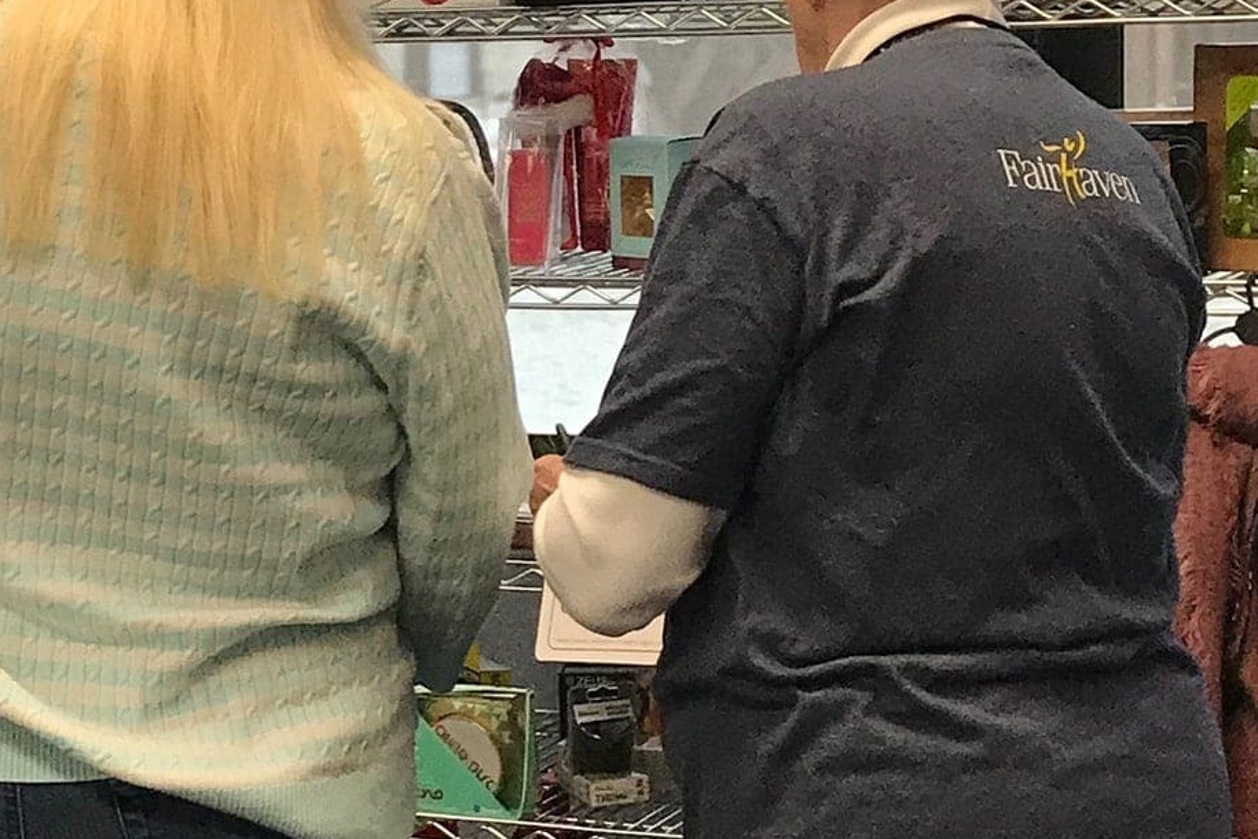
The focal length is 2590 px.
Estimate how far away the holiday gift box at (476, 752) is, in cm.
309.8
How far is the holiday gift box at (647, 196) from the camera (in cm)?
316.4
